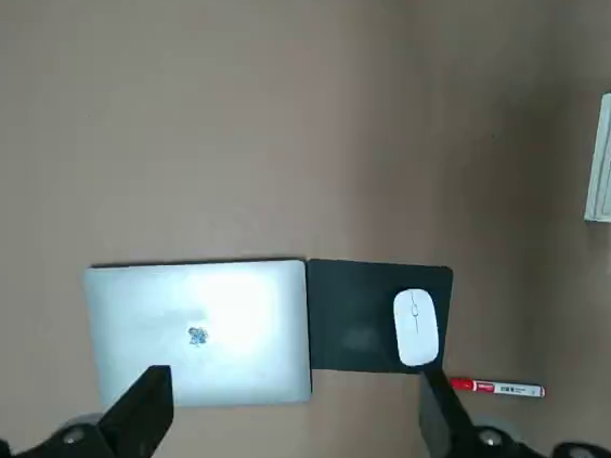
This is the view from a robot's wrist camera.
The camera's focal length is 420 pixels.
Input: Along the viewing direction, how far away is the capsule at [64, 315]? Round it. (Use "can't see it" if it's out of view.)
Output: can't see it
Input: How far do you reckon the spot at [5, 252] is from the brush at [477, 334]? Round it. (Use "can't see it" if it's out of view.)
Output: can't see it
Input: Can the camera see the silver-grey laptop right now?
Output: Yes.
